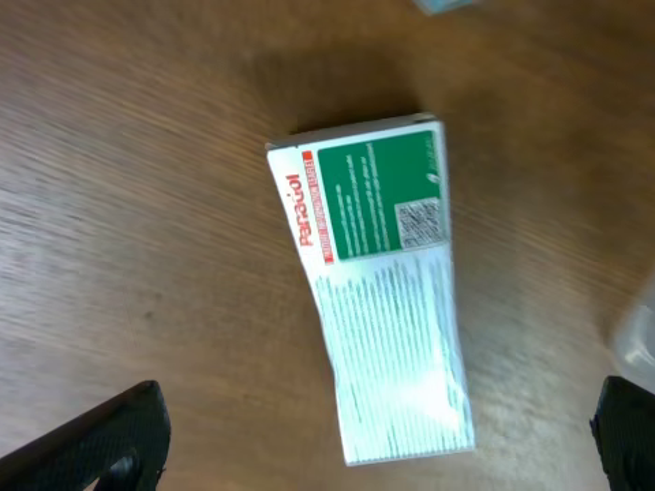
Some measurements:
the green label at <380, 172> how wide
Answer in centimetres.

3.4

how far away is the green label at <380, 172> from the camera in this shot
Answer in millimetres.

129

